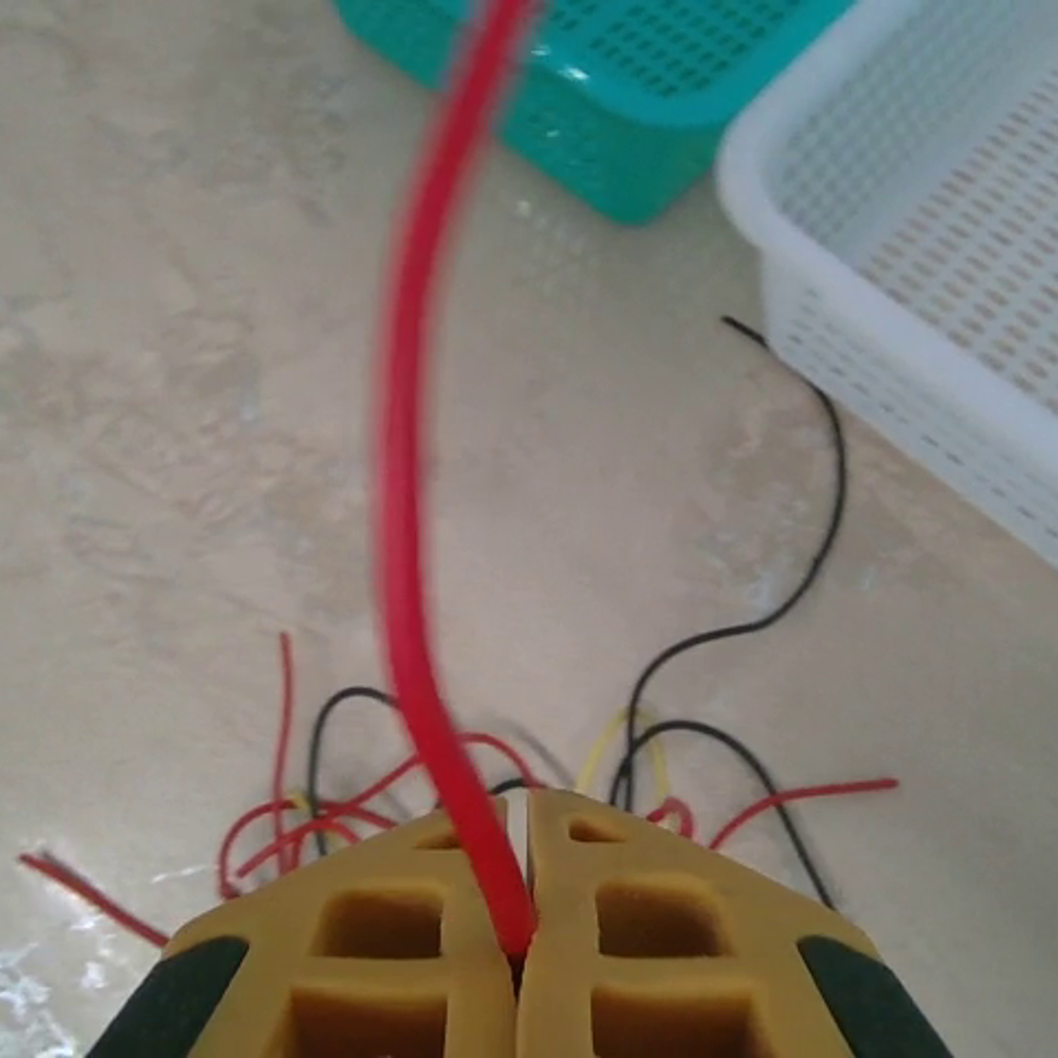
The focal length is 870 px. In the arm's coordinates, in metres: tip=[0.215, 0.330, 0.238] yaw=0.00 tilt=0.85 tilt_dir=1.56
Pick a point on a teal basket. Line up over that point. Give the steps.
Teal basket: at (646, 54)
Going straight down, the gripper lands at: (515, 862)
Error right in the picture ≈ 0.062 m
Error up in the picture ≈ 0.369 m
Picture right, in the arm's axes = (cos(yaw), sin(yaw)) = (cos(0.00), sin(0.00)) = (1.000, 0.000)
Picture up, in the arm's axes = (-sin(yaw), cos(yaw)) = (0.000, 1.000)
Move = error right × picture right + error up × picture up = 0.062 × (1.000, 0.000) + 0.369 × (0.000, 1.000) = (0.062, 0.369) m
Goal = tip + move = (0.215, 0.330) + (0.062, 0.369) = (0.277, 0.699) m
Length of the move = √(0.062² + 0.369²) = 0.374 m
Lined up before the move (within 0.02 m)? 0.374 ≥ 0.02, so no
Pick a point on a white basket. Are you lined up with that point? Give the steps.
White basket: at (975, 188)
Going straight down, the gripper lands at: (515, 862)
Error right in the picture ≈ 0.209 m
Error up in the picture ≈ 0.289 m
Picture right, in the arm's axes = (cos(yaw), sin(yaw)) = (cos(0.00), sin(0.00)) = (1.000, 0.000)
Picture up, in the arm's axes = (-sin(yaw), cos(yaw)) = (0.000, 1.000)
Move = error right × picture right + error up × picture up = 0.209 × (1.000, 0.000) + 0.289 × (0.000, 1.000) = (0.209, 0.289) m
Goal = tip + move = (0.215, 0.330) + (0.209, 0.289) = (0.424, 0.619) m
Length of the move = √(0.209² + 0.289²) = 0.357 m
Lined up (within 0.02 m)? 0.357 ≥ 0.02, so no
